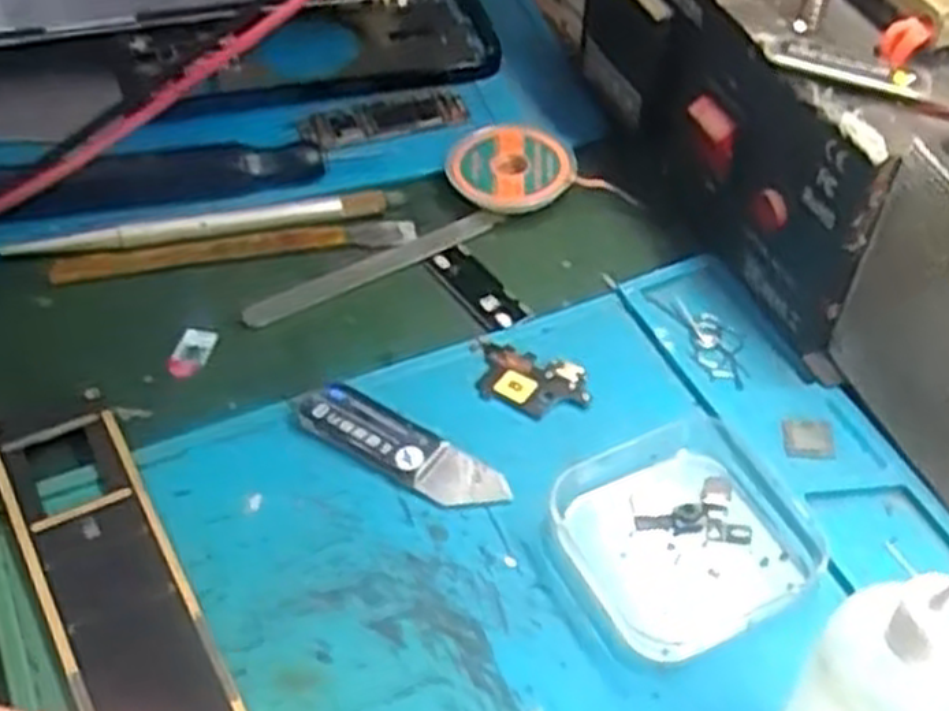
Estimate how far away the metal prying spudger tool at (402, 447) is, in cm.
32.0
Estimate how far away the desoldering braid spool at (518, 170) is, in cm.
40.2
